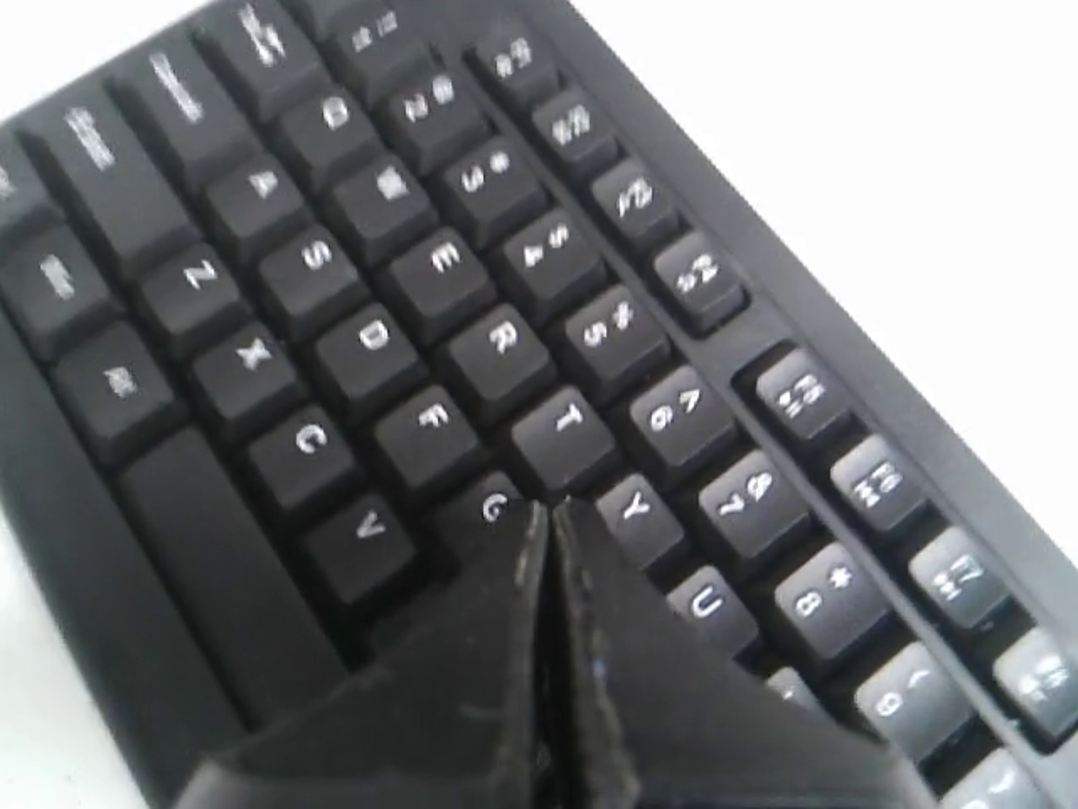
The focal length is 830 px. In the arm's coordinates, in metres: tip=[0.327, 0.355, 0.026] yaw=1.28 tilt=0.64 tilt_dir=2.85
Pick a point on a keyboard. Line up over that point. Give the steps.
Keyboard: at (364, 273)
Spot straight below the gripper: (545, 605)
Gap right in the picture ≈ -0.034 m
Gap up in the picture ≈ 0.059 m
Picture right, in the arm's axes = (cos(yaw), sin(yaw)) = (cos(1.28), sin(1.28)) = (0.287, 0.958)
Picture up, in the arm's axes = (-sin(yaw), cos(yaw)) = (-0.958, 0.287)
Move = gap right × picture right + gap up × picture up = -0.034 × (0.287, 0.958) + 0.059 × (-0.958, 0.287) = (-0.066, -0.016) m
Goal = tip + move = (0.327, 0.355) + (-0.066, -0.016) = (0.261, 0.339) m
Distance to move = √((-0.066)² + (-0.016)²) = 0.068 m
Lined up before moving (within 0.02 m)? 0.068 ≥ 0.02, so no
